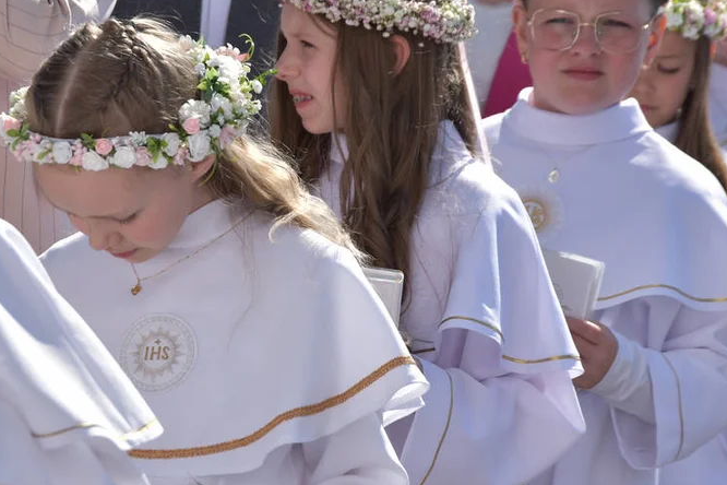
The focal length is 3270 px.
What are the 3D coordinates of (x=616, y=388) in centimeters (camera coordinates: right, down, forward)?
(65, 37, 841)

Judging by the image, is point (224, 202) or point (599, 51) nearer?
point (224, 202)

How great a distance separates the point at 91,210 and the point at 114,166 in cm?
11

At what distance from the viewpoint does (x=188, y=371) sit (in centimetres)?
672

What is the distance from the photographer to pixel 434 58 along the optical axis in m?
8.08

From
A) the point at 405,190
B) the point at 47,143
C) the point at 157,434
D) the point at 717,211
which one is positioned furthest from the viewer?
the point at 717,211

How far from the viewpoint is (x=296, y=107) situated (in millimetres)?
8183

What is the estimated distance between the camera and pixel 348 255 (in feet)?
22.4

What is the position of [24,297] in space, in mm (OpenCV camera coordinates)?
(-498, 81, 4796)

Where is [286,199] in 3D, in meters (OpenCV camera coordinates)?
(-0.16, -0.09, 6.96)

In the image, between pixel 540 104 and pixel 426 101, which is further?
pixel 540 104

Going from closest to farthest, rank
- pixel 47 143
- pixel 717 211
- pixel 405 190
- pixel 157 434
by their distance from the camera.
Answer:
pixel 157 434 → pixel 47 143 → pixel 405 190 → pixel 717 211

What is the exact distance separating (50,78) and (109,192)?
37cm

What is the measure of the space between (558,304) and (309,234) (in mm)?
1087

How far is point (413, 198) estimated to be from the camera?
25.5ft

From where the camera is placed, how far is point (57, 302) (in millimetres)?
4883

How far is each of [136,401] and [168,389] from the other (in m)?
1.69

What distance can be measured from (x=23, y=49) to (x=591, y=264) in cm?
159

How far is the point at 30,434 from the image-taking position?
468cm

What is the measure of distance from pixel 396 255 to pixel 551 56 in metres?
1.81

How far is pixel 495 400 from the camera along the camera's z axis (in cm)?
751

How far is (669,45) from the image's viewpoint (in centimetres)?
1017

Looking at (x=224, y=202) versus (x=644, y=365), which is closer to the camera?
(x=224, y=202)
